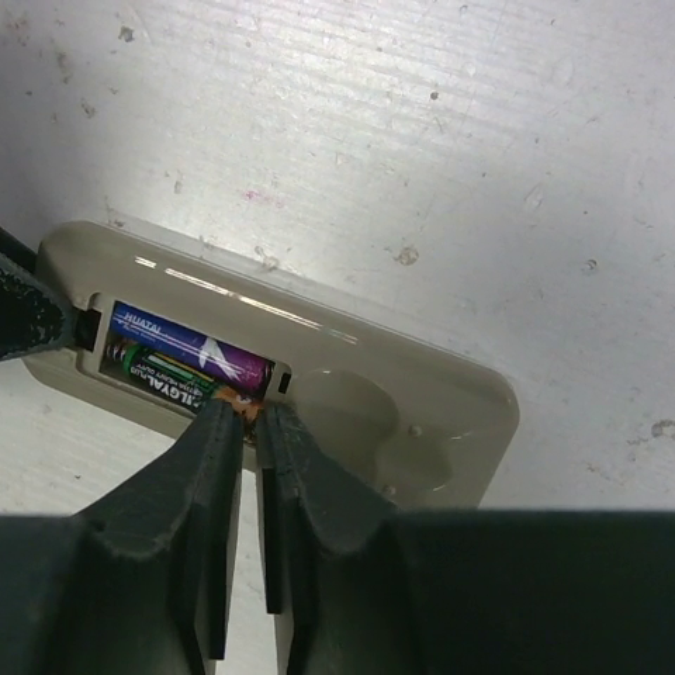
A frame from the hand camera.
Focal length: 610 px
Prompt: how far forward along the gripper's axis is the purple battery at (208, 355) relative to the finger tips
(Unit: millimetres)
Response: 14 millimetres

